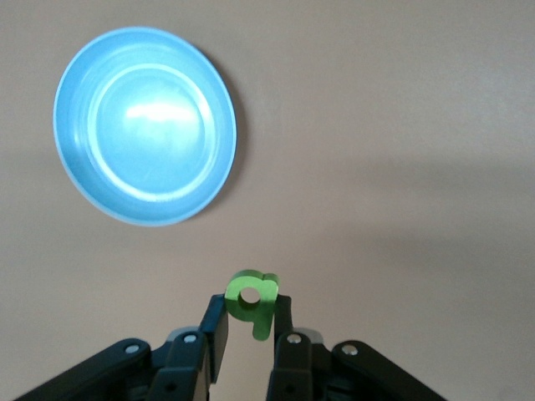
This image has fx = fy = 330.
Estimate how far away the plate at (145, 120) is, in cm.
33.2
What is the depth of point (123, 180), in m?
0.370
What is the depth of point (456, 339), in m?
0.371
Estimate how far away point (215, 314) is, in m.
0.140
